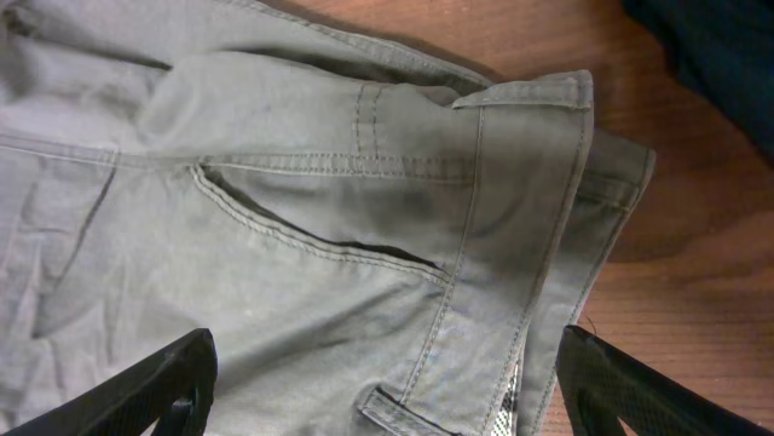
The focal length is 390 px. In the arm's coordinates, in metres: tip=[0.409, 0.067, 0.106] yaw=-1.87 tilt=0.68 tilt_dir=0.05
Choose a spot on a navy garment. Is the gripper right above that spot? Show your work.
Navy garment: at (714, 32)
Going straight down, the gripper lands at: (444, 325)
Offset right in the image ≈ 0.119 m
Offset up in the image ≈ 0.121 m
Image right, in the arm's axes = (cos(yaw), sin(yaw)) = (cos(-1.87), sin(-1.87)) = (-0.295, -0.956)
Image up, in the arm's axes = (-sin(yaw), cos(yaw)) = (0.956, -0.295)
Move = offset right × image right + offset up × image up = 0.119 × (-0.295, -0.956) + 0.121 × (0.956, -0.295) = (0.081, -0.149) m
New position = tip + move = (0.409, 0.067) + (0.081, -0.149) = (0.490, -0.082) m
Length of the move = √(0.081² + (-0.149)²) = 0.170 m
Lined up (within 0.02 m)? 0.170 ≥ 0.02, so no
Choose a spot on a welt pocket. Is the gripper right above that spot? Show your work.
Welt pocket: at (385, 256)
Going straight down, the gripper lands at: (444, 325)
Offset right in the image ≈ -0.032 m
Offset up in the image ≈ 0.037 m
Image right, in the arm's axes = (cos(yaw), sin(yaw)) = (cos(-1.87), sin(-1.87)) = (-0.295, -0.956)
Image up, in the arm's axes = (-sin(yaw), cos(yaw)) = (0.956, -0.295)
Move = offset right × image right + offset up × image up = -0.032 × (-0.295, -0.956) + 0.037 × (0.956, -0.295) = (0.045, 0.020) m
New position = tip + move = (0.409, 0.067) + (0.045, 0.020) = (0.454, 0.087) m
Length of the move = √(0.045² + 0.020²) = 0.049 m
Lined up (within 0.02 m)? 0.049 ≥ 0.02, so no
